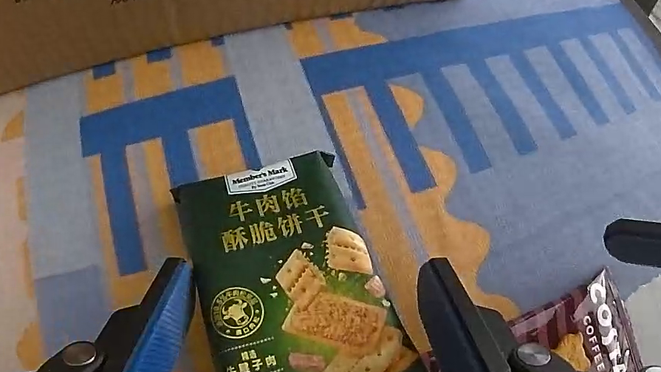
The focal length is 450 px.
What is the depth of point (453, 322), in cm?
8.8
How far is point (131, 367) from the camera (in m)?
0.073
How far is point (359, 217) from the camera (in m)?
0.145
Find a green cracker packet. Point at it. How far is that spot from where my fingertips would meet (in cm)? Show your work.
Where the fingertips would meet: at (305, 269), depth ≈ 13.1 cm
Green cracker packet: at (317, 364), depth ≈ 9.8 cm
Forward = object depth - fingertip depth = 9.8 - 13.1 = -3.3 cm
Right of the fingertips ≈ 0.3 cm
Down from the fingertips ≈ 1.5 cm
Distance = √(forward² + right² + down²) = √((-3.3)² + 0.3² + 1.5²) = 3.6 cm
